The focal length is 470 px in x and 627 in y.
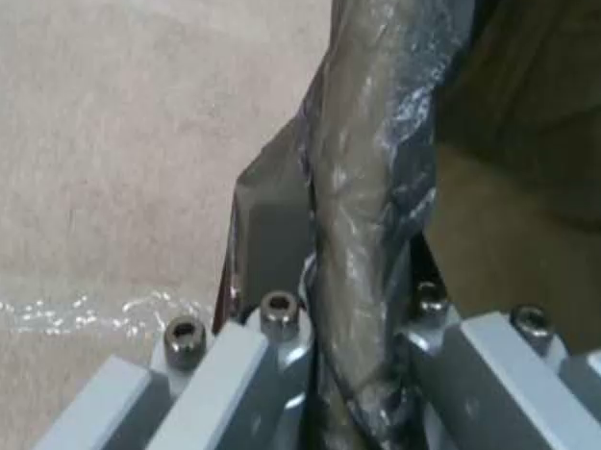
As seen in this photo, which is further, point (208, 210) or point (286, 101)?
point (286, 101)

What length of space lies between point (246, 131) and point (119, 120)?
162mm

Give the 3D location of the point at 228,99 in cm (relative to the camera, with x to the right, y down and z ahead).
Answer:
(-9.9, -12.8, 63.2)

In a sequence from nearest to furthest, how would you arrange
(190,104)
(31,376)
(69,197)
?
(31,376) < (69,197) < (190,104)

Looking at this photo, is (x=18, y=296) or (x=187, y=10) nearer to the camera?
(x=18, y=296)

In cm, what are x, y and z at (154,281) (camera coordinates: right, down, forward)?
(-15.2, 4.4, 48.2)

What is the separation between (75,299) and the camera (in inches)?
17.49

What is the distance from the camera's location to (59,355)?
0.418 m

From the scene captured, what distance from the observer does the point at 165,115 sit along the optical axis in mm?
581

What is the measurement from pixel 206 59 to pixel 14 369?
1.277ft

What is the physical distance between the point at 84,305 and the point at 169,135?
0.641 ft

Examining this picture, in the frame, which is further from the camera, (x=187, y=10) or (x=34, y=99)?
(x=187, y=10)

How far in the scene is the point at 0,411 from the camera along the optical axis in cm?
38.0

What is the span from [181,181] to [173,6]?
0.247 metres

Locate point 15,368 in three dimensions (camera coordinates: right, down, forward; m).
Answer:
(-0.250, 0.095, 0.398)

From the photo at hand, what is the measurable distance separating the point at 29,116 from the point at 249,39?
0.324 m

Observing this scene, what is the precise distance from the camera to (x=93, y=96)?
1.820ft

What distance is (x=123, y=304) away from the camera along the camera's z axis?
1.508 feet

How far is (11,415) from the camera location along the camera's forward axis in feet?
1.254

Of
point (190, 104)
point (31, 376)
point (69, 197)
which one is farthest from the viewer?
point (190, 104)

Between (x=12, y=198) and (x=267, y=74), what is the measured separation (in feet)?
1.188

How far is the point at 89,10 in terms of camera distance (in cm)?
61.4

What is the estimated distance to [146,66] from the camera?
60.7 cm
